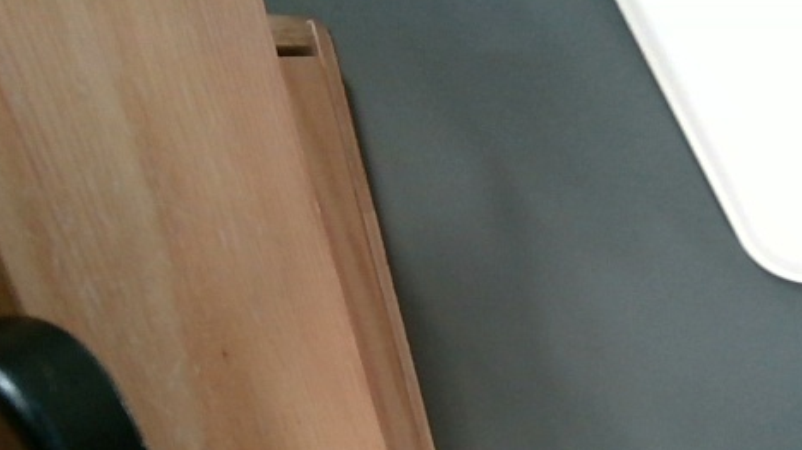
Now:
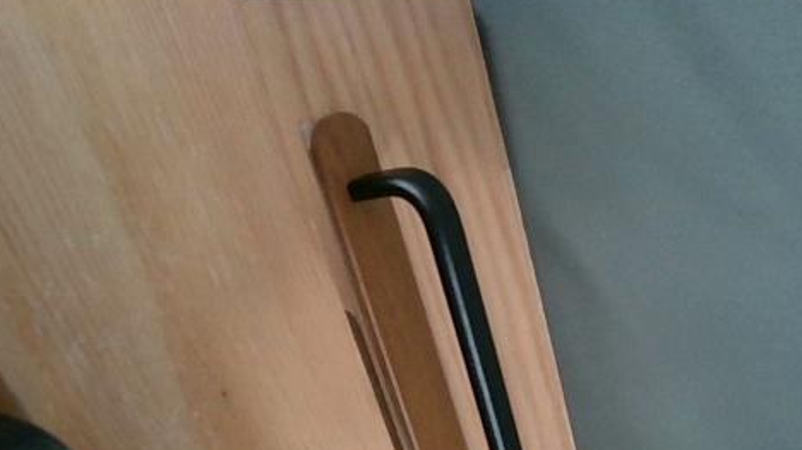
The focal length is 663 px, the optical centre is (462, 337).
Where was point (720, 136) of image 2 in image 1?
[537, 188]
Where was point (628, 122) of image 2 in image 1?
[466, 174]
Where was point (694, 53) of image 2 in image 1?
[513, 119]
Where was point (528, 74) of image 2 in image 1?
[386, 131]
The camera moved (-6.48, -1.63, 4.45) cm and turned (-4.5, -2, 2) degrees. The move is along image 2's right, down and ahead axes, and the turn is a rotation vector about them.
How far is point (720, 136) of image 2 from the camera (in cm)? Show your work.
Same point in image 1: (537, 188)
Lens distortion: small
With the camera's turn undone = (537, 188) rotated by (4.5, 2, -2) degrees = (556, 128)
Disparity in x = 556 - 720 = -164 px
Pixels from centre = 556 - 462 = 94 px
Depth = (focal length * move right - pixels from centre * move ahead) / disparity = (663 * (-6.48) - 94 * 4.45) / (-164) = (-4296.24 - 418.3) / (-164) = -4714.54 / (-164) = 28.7 cm
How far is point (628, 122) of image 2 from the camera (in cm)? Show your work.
Same point in image 1: (466, 174)
Lens distortion: small
With the camera's turn undone = (466, 174) rotated by (4.5, 2, -2) degrees = (483, 117)
Disparity in x = 483 - 628 = -145 px
Pixels from centre = 483 - 462 = 21 px
Depth = (focal length * move right - pixels from centre * move ahead) / disparity = (663 * (-6.48) - 21 * 4.45) / (-145) = (-4296.24 - 93.45) / (-145) = -4389.69 / (-145) = 30.3 cm
